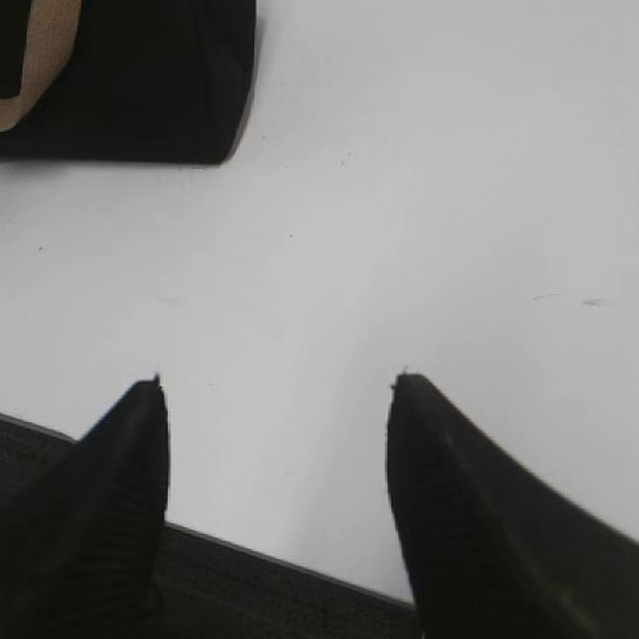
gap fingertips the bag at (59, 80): 312 mm.
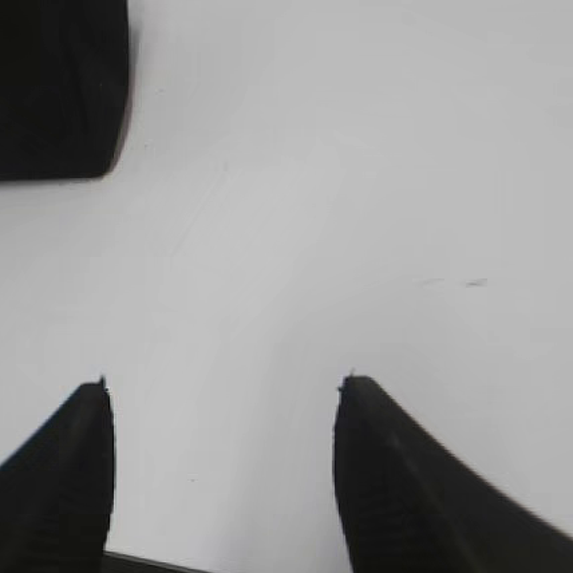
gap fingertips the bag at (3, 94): 293 mm.
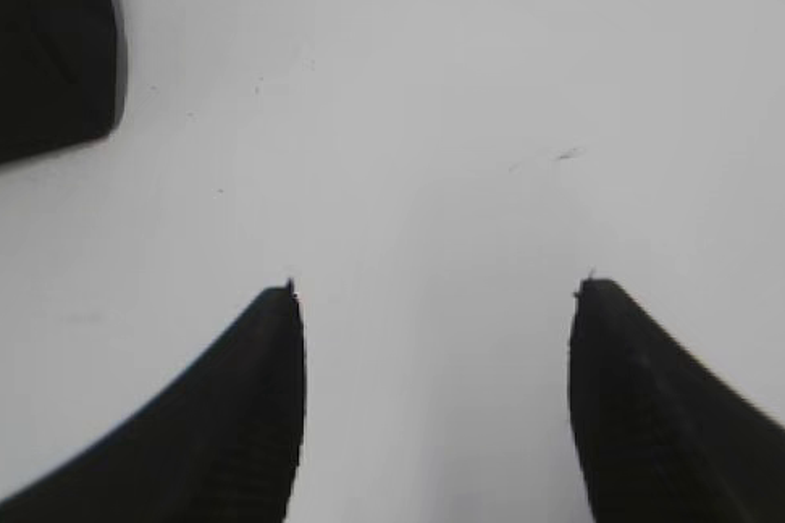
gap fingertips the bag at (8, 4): 291 mm.
